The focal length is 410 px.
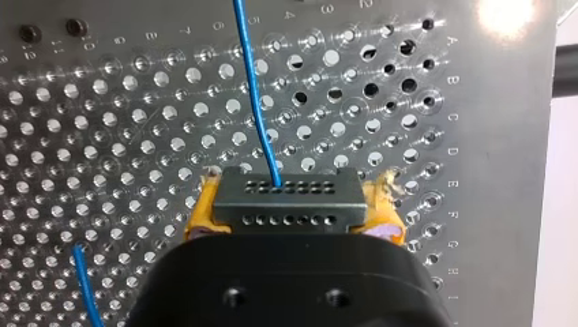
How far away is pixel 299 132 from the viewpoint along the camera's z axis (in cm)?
25.3

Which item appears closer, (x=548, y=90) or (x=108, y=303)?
(x=548, y=90)

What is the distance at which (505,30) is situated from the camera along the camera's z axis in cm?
22.6

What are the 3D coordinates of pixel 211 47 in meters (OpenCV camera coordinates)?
(-0.045, -0.073, 0.234)

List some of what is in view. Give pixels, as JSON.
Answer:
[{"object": "blue cable", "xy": [255, 87]}, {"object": "black connector", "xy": [286, 198]}]

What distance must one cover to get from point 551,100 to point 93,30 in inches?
10.88

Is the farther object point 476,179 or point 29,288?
point 29,288

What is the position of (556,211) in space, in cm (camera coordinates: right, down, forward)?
(18.4, 2.6, 28.5)

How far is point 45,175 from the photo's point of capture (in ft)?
0.92

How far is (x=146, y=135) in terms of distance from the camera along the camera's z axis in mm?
260

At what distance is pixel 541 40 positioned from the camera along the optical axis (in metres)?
0.22

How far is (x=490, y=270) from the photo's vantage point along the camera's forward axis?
0.930 ft

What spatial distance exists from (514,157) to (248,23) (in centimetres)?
17.7

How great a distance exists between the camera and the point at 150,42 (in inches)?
9.37

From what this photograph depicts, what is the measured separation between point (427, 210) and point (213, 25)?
0.18 meters

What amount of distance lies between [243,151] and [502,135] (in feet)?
0.52

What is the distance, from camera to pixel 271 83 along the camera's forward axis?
9.42 inches
